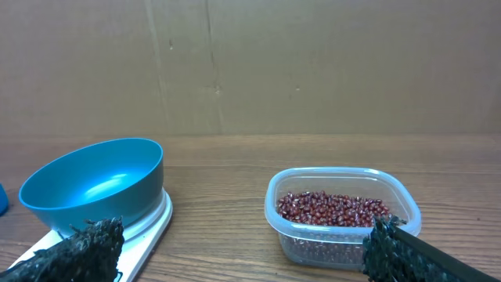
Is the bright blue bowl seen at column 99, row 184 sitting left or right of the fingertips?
Left
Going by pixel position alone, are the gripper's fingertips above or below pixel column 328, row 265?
Above
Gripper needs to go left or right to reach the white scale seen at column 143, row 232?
Left
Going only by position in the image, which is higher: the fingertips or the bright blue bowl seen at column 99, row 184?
The bright blue bowl seen at column 99, row 184
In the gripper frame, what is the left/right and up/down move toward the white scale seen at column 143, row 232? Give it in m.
Left 0.137 meters / down 0.173 meters
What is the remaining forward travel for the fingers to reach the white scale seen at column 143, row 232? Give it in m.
0.175 meters
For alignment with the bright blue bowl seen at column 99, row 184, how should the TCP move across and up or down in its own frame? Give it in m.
Left 0.235 meters / down 0.157 meters
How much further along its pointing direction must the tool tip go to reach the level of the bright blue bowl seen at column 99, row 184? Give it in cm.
25.7 centimeters
